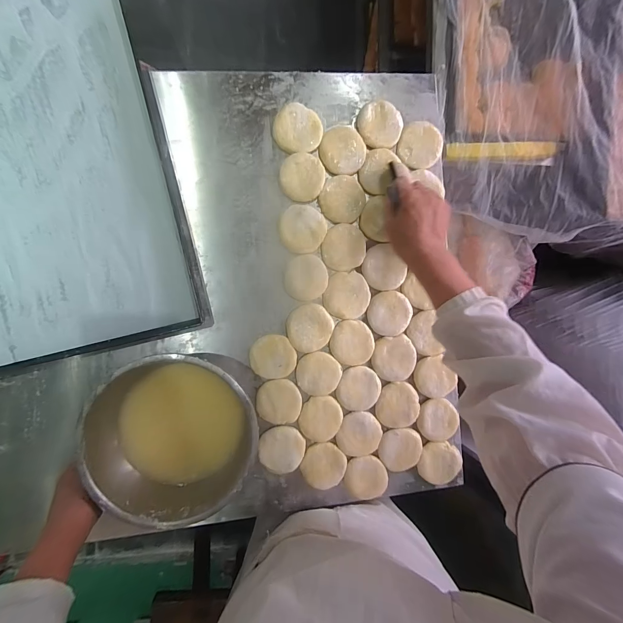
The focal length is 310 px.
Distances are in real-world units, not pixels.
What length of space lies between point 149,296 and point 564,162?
853mm

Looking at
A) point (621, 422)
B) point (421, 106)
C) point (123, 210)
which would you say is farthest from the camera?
point (621, 422)

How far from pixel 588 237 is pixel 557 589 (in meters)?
0.84

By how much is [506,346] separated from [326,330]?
294 mm

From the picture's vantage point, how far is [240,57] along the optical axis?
1.35 m

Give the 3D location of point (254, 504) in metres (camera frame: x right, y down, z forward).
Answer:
(-0.104, 0.355, 0.575)

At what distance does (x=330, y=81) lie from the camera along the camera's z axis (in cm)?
57.7

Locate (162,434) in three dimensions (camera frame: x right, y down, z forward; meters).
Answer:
(-0.240, 0.199, 0.502)

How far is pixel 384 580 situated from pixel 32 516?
0.65 meters

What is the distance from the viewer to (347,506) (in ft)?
1.90

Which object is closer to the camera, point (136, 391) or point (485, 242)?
point (136, 391)

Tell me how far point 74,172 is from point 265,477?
62.0 centimetres

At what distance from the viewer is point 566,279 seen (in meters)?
1.12

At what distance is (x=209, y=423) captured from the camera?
0.55 m

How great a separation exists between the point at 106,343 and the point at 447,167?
2.369ft

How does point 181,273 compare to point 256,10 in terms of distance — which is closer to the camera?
point 181,273

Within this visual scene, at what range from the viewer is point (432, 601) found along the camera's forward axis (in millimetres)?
264

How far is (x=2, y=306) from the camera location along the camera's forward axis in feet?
1.68

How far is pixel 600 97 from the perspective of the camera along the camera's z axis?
2.014 ft

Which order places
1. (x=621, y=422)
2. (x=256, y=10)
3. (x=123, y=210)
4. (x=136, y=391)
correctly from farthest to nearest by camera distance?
(x=256, y=10), (x=621, y=422), (x=123, y=210), (x=136, y=391)

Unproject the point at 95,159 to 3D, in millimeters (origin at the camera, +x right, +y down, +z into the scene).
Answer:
(-363, -255, 523)

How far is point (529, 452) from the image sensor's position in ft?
0.91
